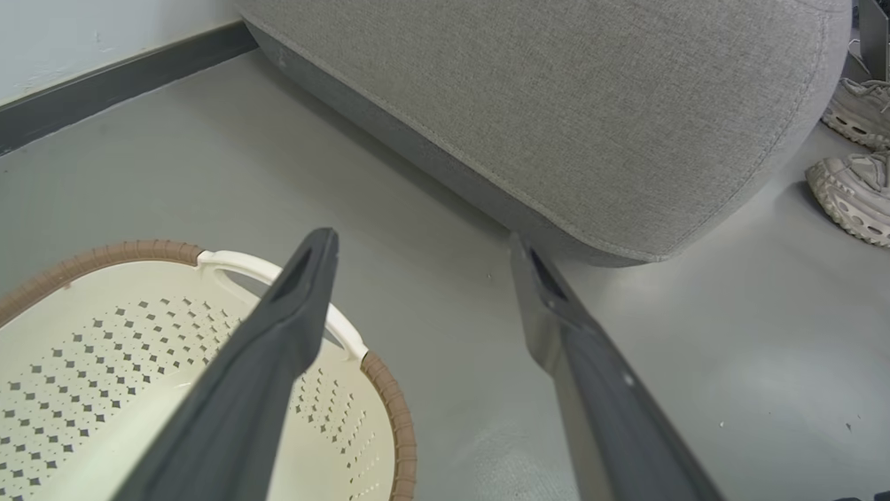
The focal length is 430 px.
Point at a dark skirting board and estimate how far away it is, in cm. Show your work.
Pixel: (27, 123)
Endpoints: (36, 92), (53, 132)
Size in the image = √((53 - 36)² + (132 - 92)²) = 43 px
Actual size ≈ 4.4 cm
Distance from the camera = focal length · actual size / size in the image = 430 · 4.4 / 43 = 44.0 cm
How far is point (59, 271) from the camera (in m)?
0.24
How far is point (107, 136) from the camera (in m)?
0.47
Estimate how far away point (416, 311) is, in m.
0.44
